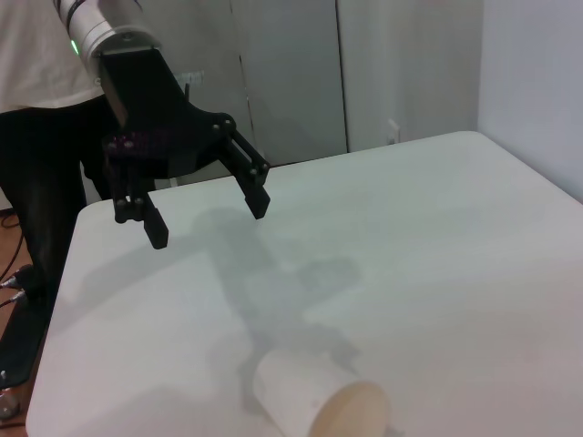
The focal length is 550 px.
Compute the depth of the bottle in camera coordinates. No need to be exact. Not in view
Any cup in view? Reply YES or NO. YES
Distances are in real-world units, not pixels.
Please give distance of the spot at pixel 547,112 from the spot at pixel 342,73. No need to be exact. 118 cm
